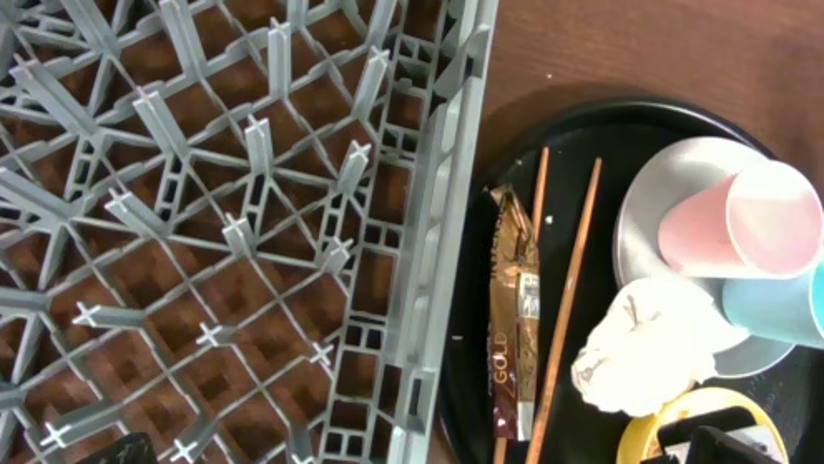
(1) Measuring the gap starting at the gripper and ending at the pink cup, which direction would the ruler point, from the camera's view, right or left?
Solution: Right.
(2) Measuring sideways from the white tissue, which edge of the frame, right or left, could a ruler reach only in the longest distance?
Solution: Left.
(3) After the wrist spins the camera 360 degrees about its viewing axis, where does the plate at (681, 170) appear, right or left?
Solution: Right.
